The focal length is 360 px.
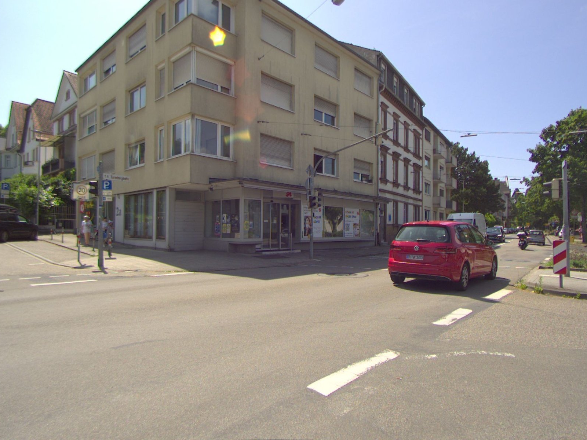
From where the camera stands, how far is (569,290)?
8107 mm

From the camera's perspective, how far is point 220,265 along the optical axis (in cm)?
1306

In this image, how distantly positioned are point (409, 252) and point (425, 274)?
22.7 inches

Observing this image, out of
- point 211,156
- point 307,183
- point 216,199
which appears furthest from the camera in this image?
point 216,199

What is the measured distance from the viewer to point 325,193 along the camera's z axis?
19.8 m

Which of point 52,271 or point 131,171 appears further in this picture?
point 131,171

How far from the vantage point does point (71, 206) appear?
2992cm

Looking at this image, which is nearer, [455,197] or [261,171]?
[261,171]

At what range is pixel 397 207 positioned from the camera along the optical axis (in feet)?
102

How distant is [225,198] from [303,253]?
543 cm

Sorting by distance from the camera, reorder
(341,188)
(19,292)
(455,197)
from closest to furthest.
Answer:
(19,292)
(341,188)
(455,197)

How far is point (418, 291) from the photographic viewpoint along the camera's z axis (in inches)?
317

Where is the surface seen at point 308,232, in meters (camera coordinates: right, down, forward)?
(0.72, 0.58, 17.21)

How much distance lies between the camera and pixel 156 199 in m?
17.9

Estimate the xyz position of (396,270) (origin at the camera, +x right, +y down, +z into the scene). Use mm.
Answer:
(2287, 1068, 8125)

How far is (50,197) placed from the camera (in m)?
26.4

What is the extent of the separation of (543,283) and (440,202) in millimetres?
34616

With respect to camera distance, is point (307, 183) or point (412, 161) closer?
point (307, 183)

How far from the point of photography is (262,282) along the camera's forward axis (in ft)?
28.7

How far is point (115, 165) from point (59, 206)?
11.8 metres

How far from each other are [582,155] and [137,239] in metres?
42.6

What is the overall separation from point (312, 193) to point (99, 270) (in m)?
9.74

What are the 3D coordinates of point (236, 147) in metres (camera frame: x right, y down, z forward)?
(-2.71, -3.32, 17.24)
